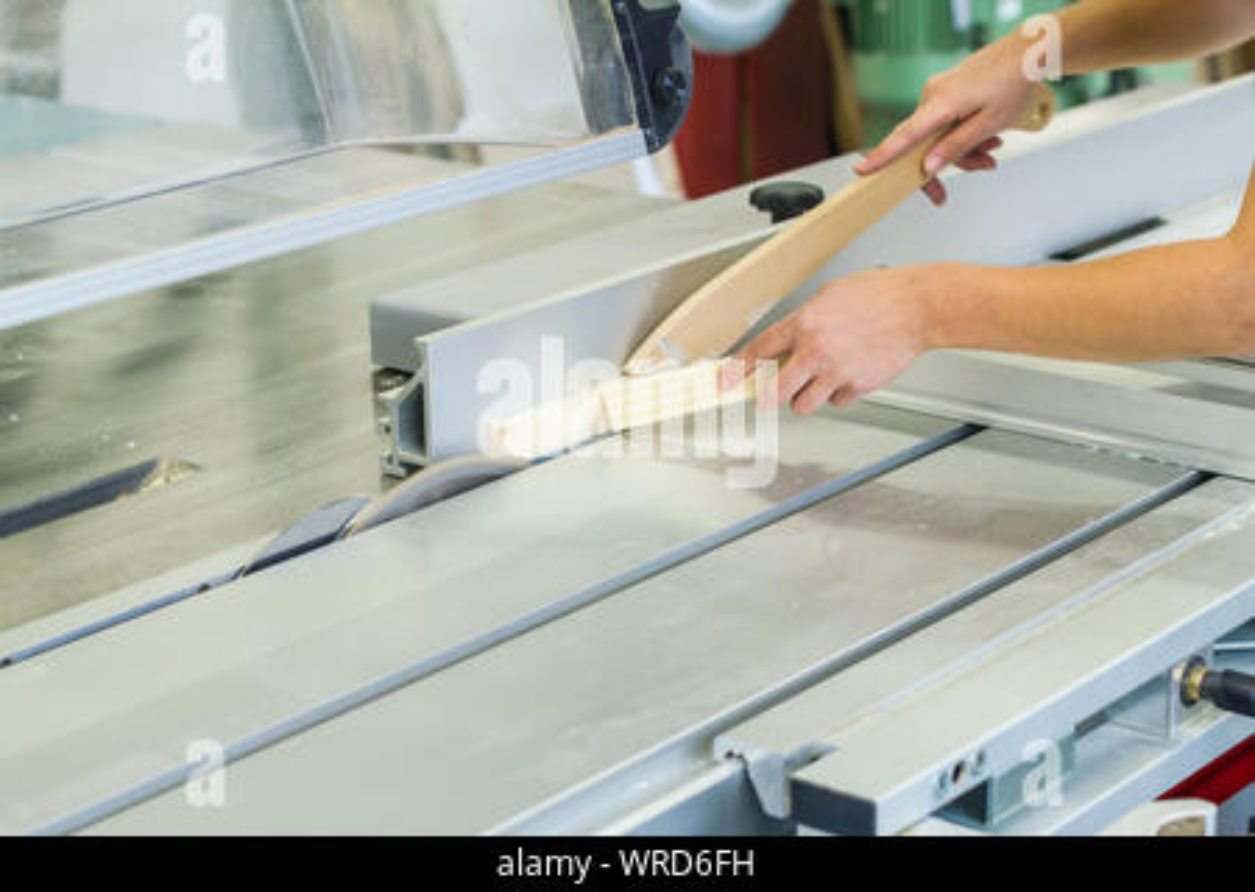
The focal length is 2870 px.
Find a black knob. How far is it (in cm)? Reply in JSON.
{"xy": [787, 199], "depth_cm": 223.6}
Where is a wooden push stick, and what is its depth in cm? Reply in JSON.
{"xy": [793, 257], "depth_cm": 213.3}
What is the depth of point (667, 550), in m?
1.89
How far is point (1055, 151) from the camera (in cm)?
238.3
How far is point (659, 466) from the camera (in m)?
2.02
